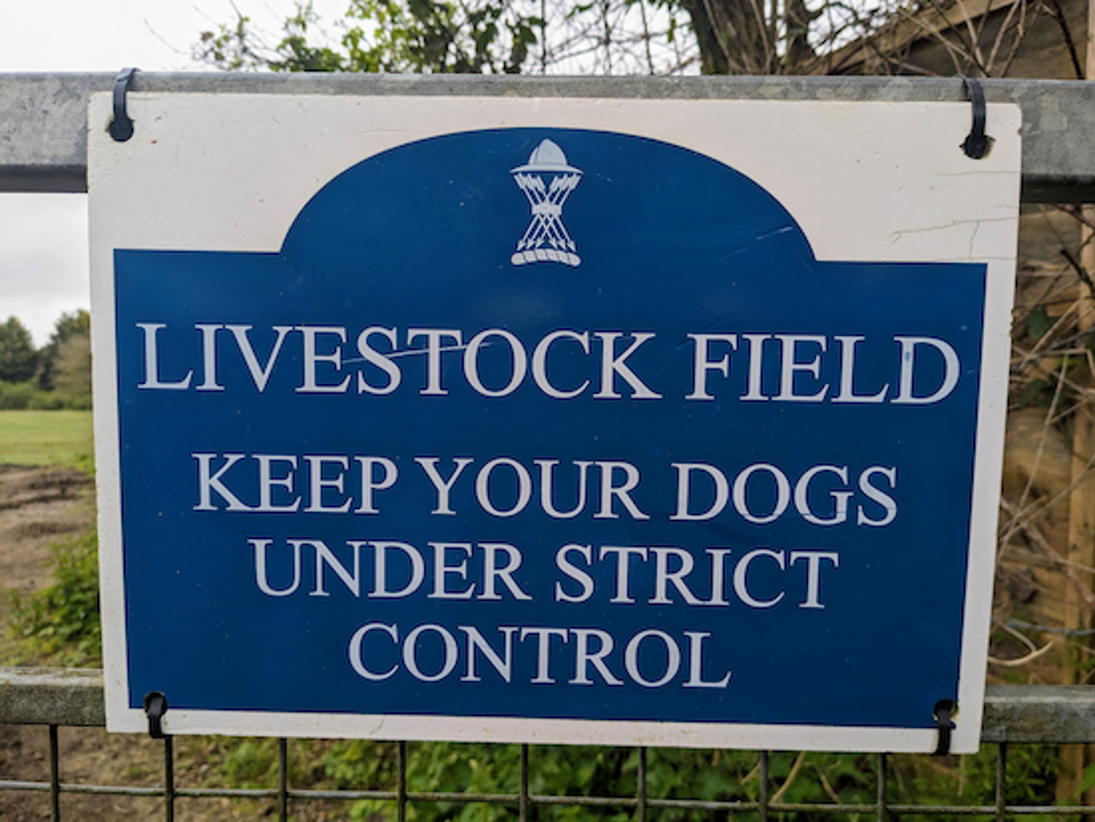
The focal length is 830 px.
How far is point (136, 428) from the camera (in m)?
0.383
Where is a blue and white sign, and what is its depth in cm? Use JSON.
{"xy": [554, 414], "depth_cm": 37.9}
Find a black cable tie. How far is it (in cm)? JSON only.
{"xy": [978, 128], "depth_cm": 37.0}
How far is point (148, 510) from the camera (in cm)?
38.6
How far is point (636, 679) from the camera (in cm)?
39.2
